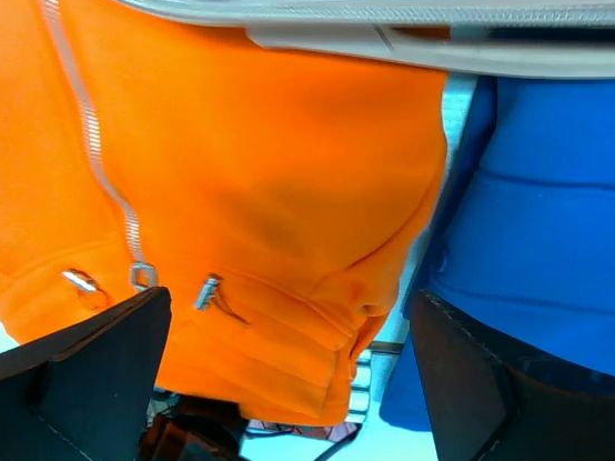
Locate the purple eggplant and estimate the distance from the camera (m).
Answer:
I'd need a view that shows the purple eggplant, and this one doesn't.
Say the depth of the point at 380,447. Round it. Reply in plain English.
Answer:
The depth is 0.38 m.
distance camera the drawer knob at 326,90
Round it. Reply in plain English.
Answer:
This image doesn't seem to have a drawer knob in it.
How much distance separates the camera from the orange garment at 256,178? Round it. Reply in plain English.
Answer:
The depth is 0.22 m.
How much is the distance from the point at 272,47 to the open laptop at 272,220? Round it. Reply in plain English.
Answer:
The camera can't see the open laptop from here.
